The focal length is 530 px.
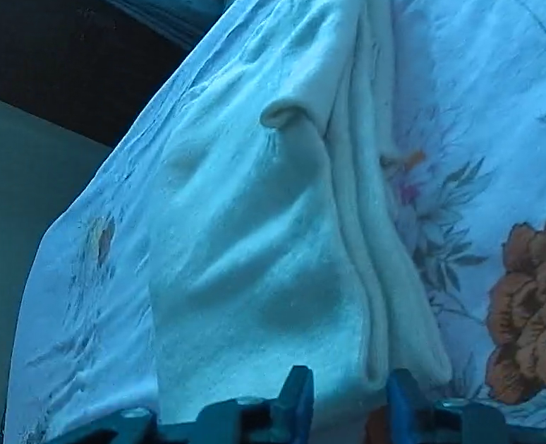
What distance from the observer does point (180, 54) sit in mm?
2266

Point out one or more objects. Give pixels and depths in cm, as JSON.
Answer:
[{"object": "garment", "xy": [285, 228], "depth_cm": 22.0}]

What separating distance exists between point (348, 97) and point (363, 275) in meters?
0.09

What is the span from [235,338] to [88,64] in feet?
7.93

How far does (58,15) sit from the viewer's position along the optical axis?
210.1 centimetres

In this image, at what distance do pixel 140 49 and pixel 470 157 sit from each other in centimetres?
229.7

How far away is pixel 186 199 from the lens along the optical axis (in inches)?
12.47

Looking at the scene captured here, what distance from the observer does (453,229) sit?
0.658 ft

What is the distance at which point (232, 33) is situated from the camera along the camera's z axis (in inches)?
21.80

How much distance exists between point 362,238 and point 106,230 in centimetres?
57.2

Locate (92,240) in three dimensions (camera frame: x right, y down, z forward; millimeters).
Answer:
(-270, 24, 758)

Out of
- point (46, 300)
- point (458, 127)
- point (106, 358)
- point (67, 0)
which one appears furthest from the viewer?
point (67, 0)

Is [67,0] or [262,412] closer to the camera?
[262,412]

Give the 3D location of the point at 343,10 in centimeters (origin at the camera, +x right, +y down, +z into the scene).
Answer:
(3.4, -11.1, 26.1)

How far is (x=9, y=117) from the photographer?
2.56 m

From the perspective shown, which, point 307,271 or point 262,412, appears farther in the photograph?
point 307,271

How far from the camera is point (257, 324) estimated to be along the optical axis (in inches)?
8.67

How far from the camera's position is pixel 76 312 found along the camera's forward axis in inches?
27.99
